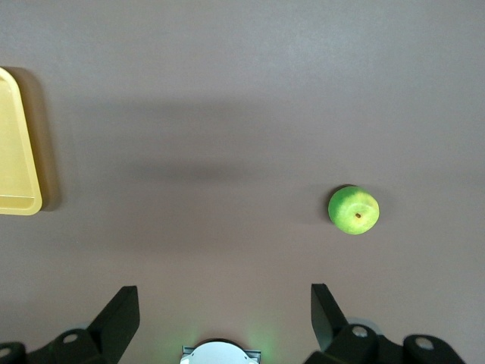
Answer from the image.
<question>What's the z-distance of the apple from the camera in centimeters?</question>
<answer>Roughly 48.0 cm.</answer>
